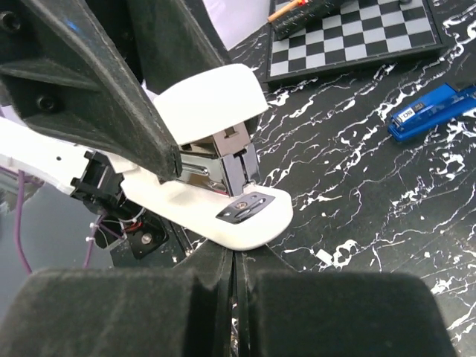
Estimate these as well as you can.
**Tell me whether the blue stapler is left or right of the end effector.**
right

**How far forward must the end effector still travel before its fingertips draw level with the blue stapler? (in inches)**
roughly 10.5 inches

